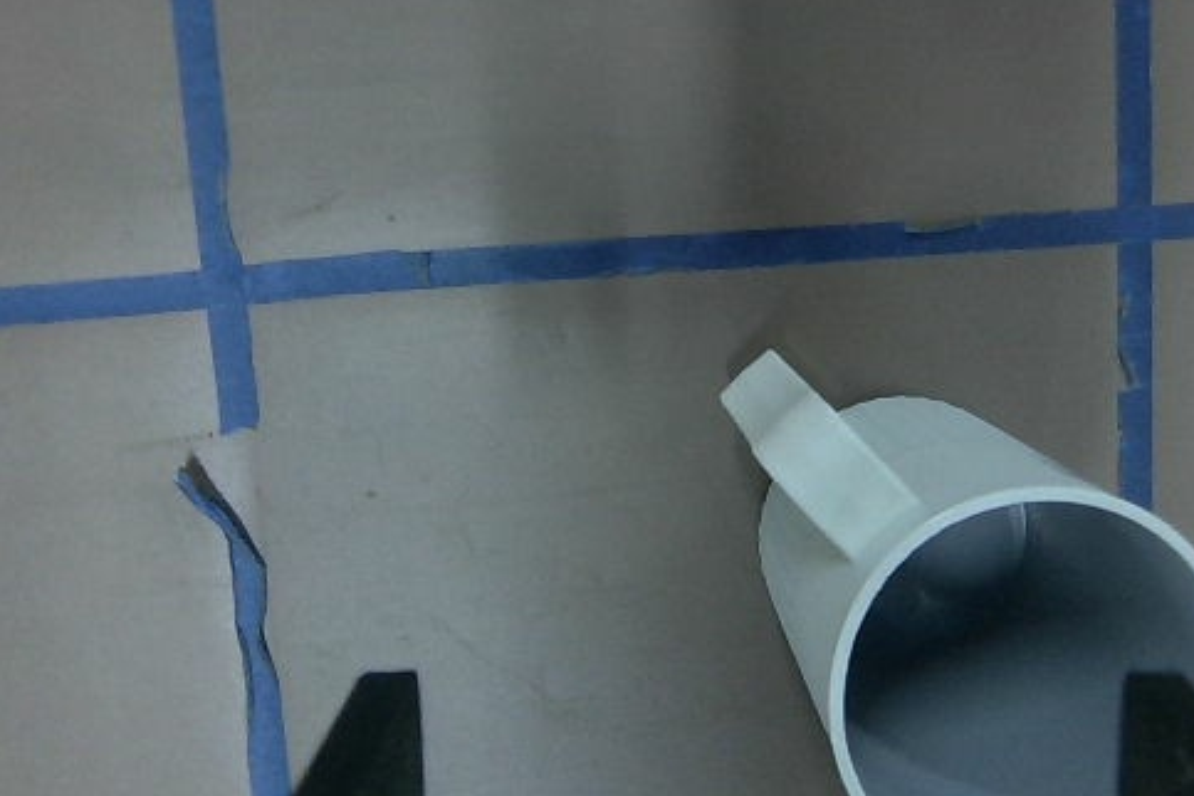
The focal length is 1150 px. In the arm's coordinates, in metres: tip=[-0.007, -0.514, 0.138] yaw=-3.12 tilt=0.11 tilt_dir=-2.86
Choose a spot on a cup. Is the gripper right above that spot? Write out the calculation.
Cup: pixel (972, 599)
Where the gripper would land: (664, 459)
Offset right in the image ~ 0.084 m
Offset up in the image ~ -0.043 m
Image right, in the arm's axes = (cos(yaw), sin(yaw)) = (cos(-3.12), sin(-3.12)) = (-1.000, -0.022)
Image up, in the arm's axes = (-sin(yaw), cos(yaw)) = (0.022, -1.000)
Move = offset right * image right + offset up * image up = 0.084 * (-1.000, -0.022) + (-0.043) * (0.022, -1.000) = (-0.085, 0.041) m
Target = tip + move = (-0.007, -0.514) + (-0.085, 0.041) = (-0.092, -0.473) m
Distance to move = sqrt((-0.085)**2 + 0.041**2) = 0.094 m
Lined up (within 0.02 m)? 0.094 >= 0.02, so no
